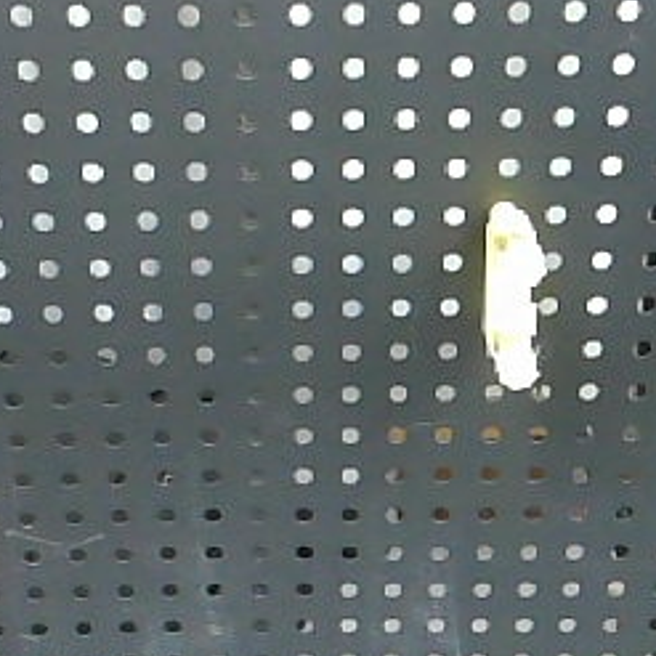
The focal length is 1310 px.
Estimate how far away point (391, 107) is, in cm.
38.8
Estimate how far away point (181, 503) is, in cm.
45.0
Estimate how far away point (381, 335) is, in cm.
42.4
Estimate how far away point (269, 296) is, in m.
0.416
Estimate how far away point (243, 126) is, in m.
0.391
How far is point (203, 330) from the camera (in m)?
0.421
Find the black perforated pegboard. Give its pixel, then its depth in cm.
(81, 320), 41.6 cm
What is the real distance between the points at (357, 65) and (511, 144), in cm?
5.2
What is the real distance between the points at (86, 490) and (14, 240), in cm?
9.3
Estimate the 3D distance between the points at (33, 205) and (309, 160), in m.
0.085
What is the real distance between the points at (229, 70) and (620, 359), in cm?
15.7
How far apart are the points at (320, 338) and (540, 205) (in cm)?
8.2
